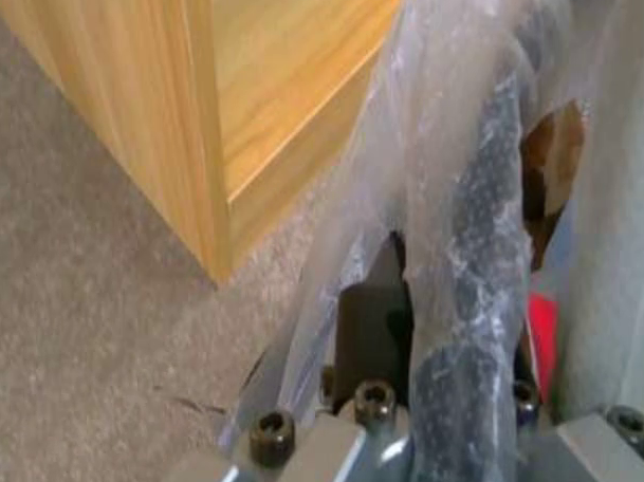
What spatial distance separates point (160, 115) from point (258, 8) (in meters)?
0.149

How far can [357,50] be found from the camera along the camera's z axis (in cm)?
46.6

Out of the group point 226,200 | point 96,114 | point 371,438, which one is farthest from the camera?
point 96,114

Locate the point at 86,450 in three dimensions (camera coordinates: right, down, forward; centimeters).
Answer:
(-18.5, 12.5, 41.4)

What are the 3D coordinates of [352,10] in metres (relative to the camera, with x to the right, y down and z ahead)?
(0.030, -0.159, 0.483)

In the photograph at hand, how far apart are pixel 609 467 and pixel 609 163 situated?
4.2 cm

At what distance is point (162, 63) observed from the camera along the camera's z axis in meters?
0.322

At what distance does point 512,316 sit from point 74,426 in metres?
0.407

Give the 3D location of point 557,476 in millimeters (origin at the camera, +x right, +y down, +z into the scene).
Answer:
(42, 31, 87)

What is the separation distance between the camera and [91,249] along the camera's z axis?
1.569ft

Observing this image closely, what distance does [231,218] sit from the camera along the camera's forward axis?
1.369 feet

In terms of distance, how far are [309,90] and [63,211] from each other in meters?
0.241

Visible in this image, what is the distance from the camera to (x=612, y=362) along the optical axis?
0.096 m

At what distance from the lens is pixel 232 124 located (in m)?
0.424

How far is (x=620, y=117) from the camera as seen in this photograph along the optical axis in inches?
3.55

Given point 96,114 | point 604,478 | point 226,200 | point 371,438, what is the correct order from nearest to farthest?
1. point 604,478
2. point 371,438
3. point 226,200
4. point 96,114

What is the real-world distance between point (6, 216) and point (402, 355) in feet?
1.567

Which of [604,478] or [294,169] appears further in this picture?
[294,169]

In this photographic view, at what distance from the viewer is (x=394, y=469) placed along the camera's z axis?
98 mm

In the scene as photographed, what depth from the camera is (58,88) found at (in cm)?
53.6

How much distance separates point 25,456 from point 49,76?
0.280 metres

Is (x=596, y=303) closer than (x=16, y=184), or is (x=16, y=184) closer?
(x=596, y=303)
